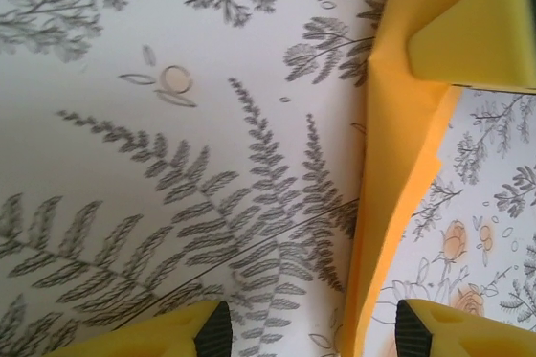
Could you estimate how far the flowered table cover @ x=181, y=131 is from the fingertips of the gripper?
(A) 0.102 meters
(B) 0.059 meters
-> B
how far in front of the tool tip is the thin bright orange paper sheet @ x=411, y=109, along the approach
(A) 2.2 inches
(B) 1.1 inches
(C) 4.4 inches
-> A
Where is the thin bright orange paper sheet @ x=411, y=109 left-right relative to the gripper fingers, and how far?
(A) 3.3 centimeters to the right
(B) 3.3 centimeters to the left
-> A
